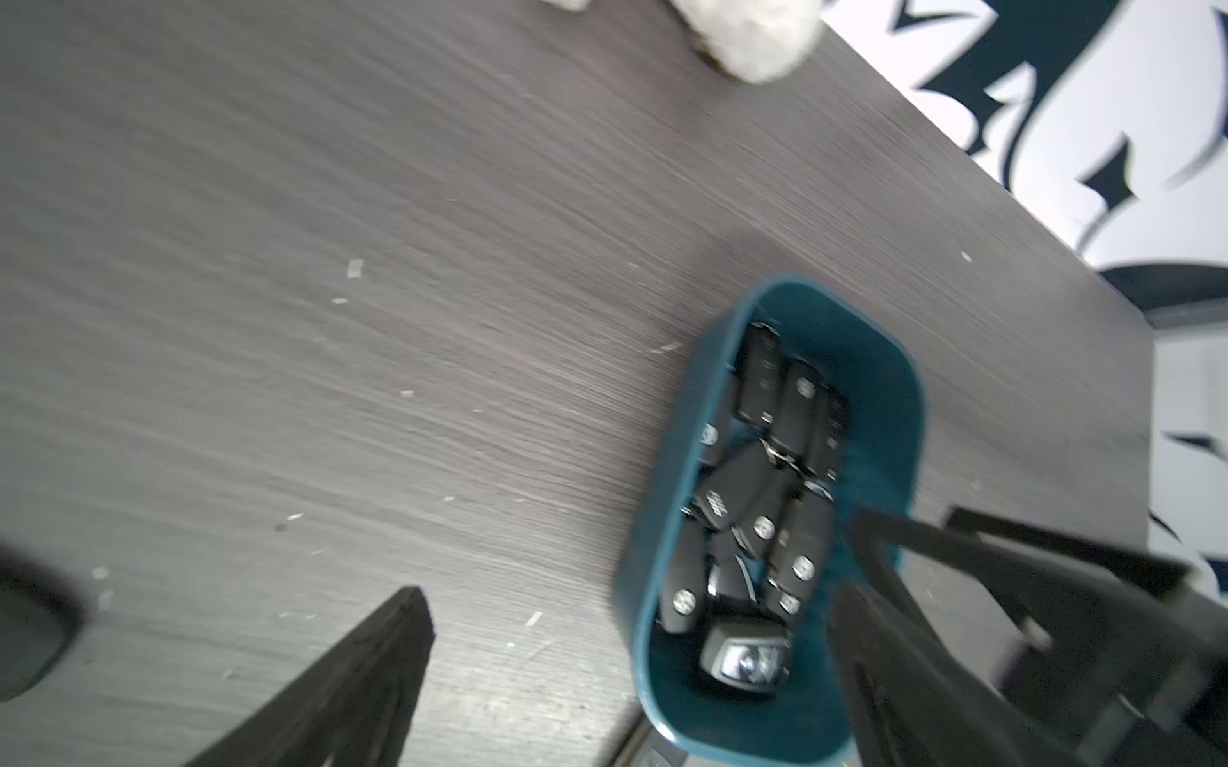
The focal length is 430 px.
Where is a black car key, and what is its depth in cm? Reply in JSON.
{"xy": [761, 344], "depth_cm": 29.9}
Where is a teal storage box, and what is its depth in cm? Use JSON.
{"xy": [790, 728], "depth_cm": 25.5}
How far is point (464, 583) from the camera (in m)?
0.234
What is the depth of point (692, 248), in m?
0.314
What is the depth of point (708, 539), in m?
0.272
